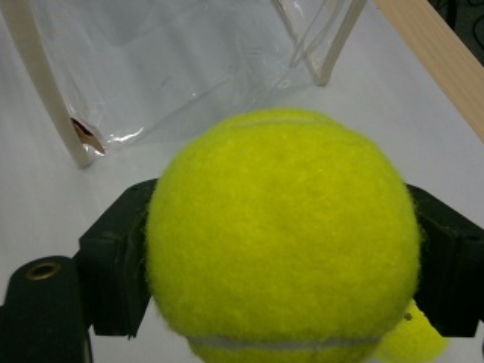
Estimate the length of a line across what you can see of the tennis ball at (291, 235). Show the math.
True size ≈ 5.7 cm
Opposite edges: (147, 235), (419, 235)
Size in the image = 419 - 147 = 272 px
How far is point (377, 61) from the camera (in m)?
0.331
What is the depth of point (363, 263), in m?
0.060
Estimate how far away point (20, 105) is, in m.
0.264
